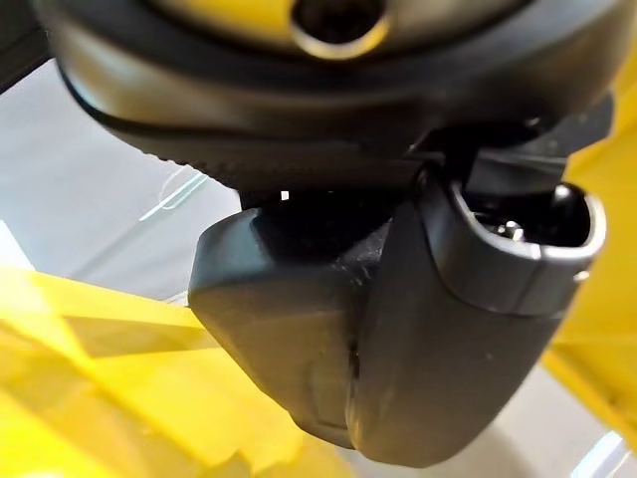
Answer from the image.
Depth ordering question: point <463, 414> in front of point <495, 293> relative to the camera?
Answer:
no
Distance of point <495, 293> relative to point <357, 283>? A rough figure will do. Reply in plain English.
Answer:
3 cm or so.
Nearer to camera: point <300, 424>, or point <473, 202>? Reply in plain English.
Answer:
Point <473, 202> is closer to the camera.
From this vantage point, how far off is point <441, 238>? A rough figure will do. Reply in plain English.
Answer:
Around 6 cm.
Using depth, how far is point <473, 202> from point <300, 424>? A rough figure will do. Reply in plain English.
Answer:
Around 11 cm.
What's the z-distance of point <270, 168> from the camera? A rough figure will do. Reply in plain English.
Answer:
I'd estimate 7 cm.
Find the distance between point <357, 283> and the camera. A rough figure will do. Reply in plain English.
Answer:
Its depth is about 8 cm.
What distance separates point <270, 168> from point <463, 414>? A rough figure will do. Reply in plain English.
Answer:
It comes to 9 cm.
